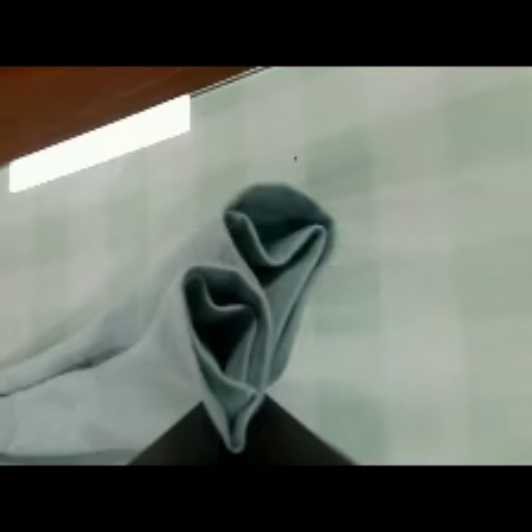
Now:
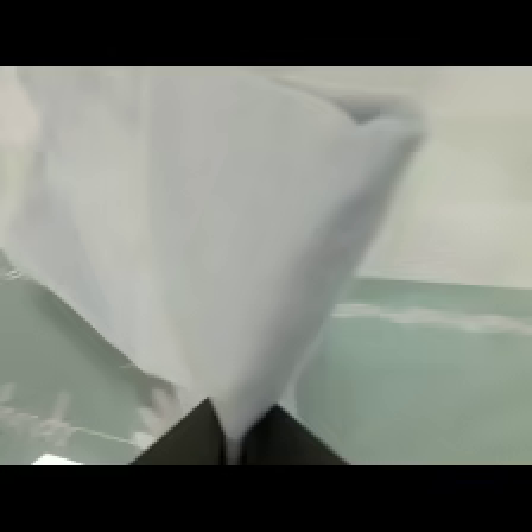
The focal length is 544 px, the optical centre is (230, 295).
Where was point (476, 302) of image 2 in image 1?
out of view
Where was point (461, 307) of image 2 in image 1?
out of view
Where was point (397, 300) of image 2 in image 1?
out of view
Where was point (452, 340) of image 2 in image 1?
out of view
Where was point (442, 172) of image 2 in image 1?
out of view
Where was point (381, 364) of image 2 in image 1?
out of view
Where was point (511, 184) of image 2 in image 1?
out of view
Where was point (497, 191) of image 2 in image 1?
out of view
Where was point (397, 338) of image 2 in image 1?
out of view
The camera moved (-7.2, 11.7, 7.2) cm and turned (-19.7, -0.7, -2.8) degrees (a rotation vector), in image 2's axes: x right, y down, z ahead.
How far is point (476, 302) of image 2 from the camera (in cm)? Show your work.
In image 1: out of view, so can't triangulate
Depth by eye: about 26.5 cm
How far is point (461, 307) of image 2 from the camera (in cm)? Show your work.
In image 1: out of view, so can't triangulate
Depth by eye: about 26.9 cm
